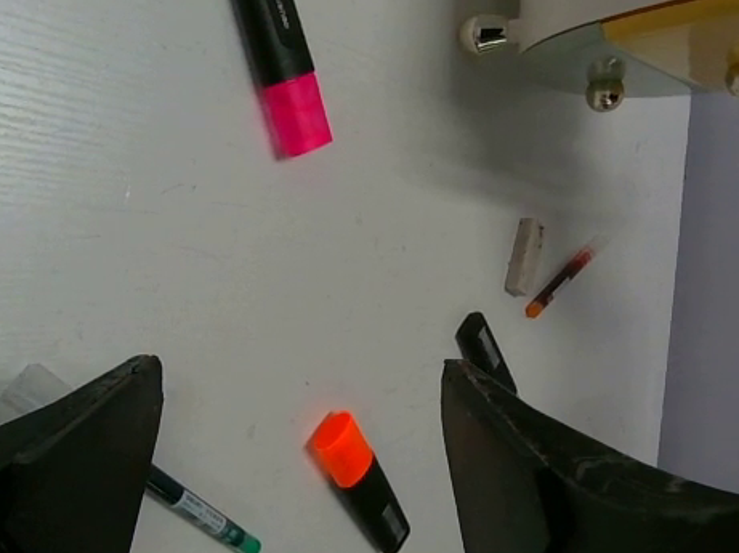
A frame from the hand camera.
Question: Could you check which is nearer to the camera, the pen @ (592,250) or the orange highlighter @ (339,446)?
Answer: The orange highlighter.

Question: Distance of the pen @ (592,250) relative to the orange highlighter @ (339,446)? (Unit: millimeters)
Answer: Roughly 354 mm.

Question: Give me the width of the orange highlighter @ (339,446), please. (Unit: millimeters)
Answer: Roughly 26 mm.

